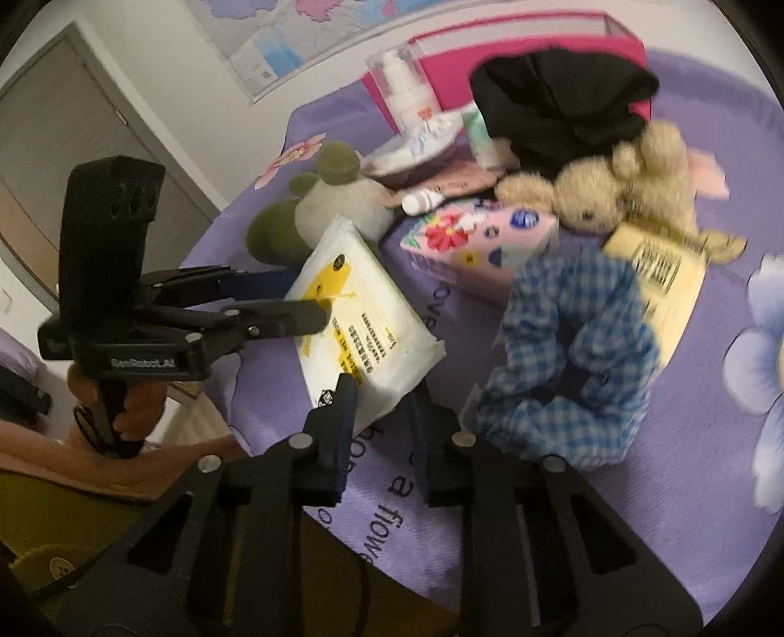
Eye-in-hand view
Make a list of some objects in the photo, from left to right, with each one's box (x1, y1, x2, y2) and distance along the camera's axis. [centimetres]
- green grey plush toy: [246, 142, 393, 265]; 20.6 cm
- white plastic packet: [286, 216, 445, 435]; 13.1 cm
- white plastic packet: [361, 112, 463, 183]; 16.7 cm
- white pump bottle: [381, 49, 441, 132]; 21.0 cm
- pink floral tissue pack: [400, 199, 559, 305]; 13.7 cm
- black fabric cap: [470, 48, 659, 179]; 9.5 cm

